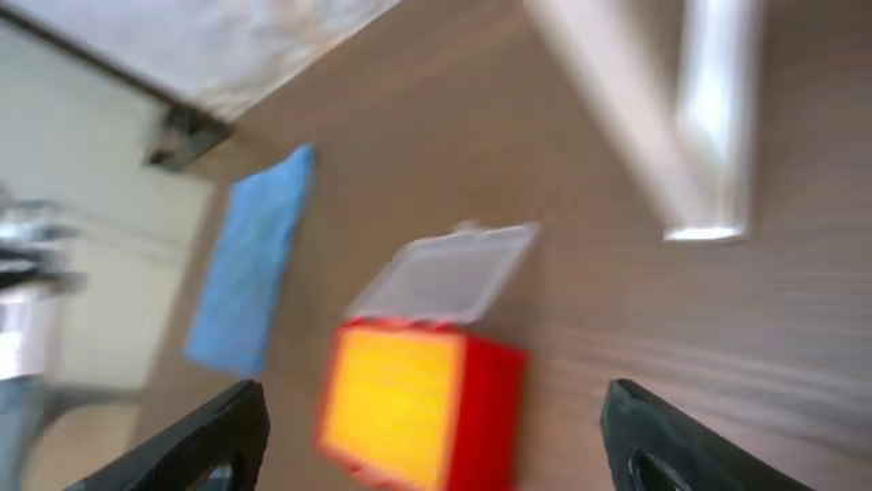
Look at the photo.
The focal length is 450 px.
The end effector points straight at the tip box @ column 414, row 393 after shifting 0.5 inches to the left and 4.5 inches down.
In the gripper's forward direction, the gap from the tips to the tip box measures 4.2 inches.
